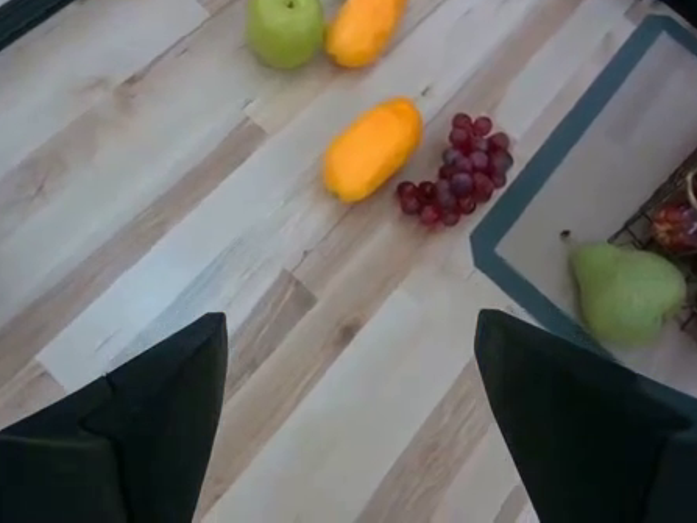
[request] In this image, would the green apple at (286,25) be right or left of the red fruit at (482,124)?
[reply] Left.
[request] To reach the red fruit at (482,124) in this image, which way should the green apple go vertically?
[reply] Down.
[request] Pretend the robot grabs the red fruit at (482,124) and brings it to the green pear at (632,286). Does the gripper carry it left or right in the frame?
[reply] Right.
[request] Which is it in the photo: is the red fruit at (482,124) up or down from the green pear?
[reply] Up.
